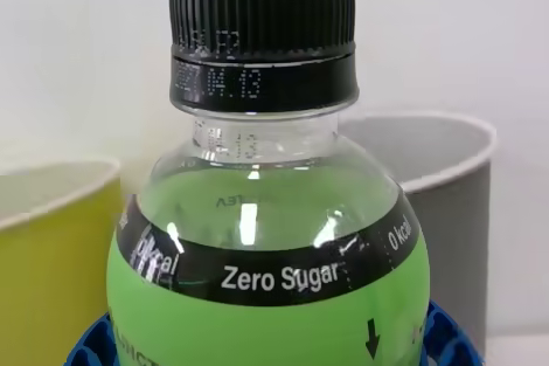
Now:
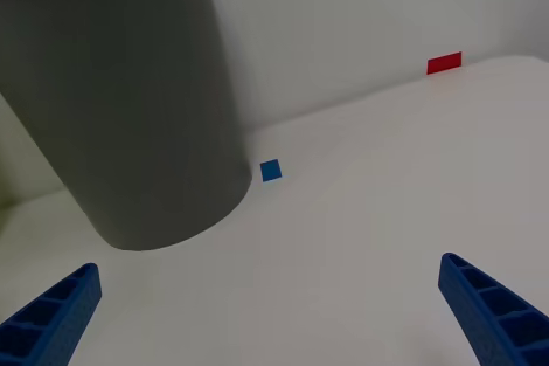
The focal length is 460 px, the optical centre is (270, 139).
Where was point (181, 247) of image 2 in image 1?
out of view
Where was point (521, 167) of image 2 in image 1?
out of view
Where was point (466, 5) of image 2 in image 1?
out of view
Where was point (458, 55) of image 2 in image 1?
out of view
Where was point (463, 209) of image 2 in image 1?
out of view
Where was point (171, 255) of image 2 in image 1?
out of view
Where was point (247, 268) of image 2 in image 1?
out of view
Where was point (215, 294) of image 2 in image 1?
out of view
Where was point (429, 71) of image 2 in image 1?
out of view
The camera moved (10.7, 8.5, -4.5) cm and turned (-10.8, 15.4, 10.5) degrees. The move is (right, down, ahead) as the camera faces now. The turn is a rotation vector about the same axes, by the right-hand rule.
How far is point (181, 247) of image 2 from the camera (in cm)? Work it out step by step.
Match in image 1: out of view, so can't triangulate
Depth by eye ≈ 38.0 cm
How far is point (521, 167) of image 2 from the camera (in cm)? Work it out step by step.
Match in image 1: out of view, so can't triangulate
Depth by eye ≈ 35.7 cm
